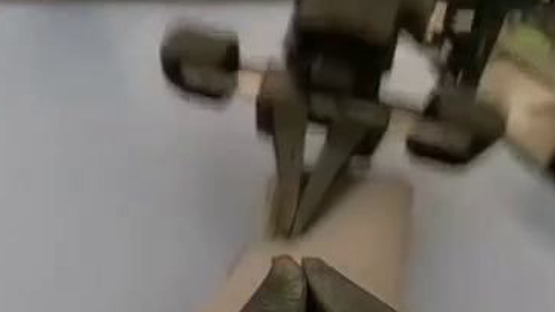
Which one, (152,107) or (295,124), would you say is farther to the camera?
(152,107)

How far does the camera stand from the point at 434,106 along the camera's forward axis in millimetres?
281

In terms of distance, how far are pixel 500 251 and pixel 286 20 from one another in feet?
1.540

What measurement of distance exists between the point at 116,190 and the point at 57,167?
2.04 inches

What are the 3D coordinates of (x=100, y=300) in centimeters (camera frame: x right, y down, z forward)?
(-8.9, 7.3, 23.9)

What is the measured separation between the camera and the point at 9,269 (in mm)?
250

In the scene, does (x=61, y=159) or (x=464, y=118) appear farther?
(x=61, y=159)

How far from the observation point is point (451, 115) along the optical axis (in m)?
0.275

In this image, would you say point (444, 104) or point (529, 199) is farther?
point (529, 199)

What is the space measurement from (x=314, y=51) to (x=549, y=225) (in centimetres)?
20.2

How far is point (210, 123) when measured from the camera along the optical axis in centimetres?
41.5

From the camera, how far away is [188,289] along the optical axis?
0.828ft

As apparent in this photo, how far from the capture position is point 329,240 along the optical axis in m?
0.272

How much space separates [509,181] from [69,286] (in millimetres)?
317

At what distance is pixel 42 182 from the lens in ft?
1.051

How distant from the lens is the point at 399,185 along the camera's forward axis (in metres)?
0.346

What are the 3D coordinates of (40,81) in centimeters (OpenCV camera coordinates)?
(-22.0, -6.8, 45.5)

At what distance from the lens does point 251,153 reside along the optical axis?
0.378 meters

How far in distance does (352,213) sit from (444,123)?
72 millimetres

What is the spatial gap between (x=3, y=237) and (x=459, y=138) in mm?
260

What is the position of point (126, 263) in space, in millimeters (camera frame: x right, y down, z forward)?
(-83, 59, 264)
